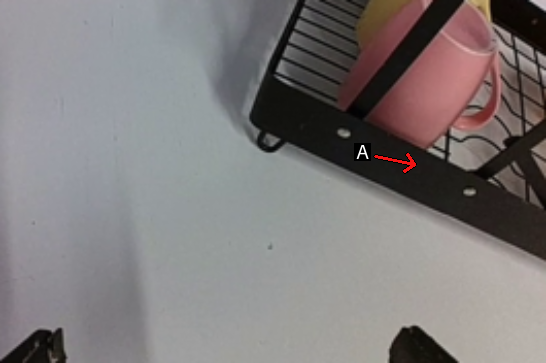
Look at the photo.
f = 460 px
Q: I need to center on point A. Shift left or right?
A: right
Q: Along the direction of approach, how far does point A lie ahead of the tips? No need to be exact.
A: 17 centimeters
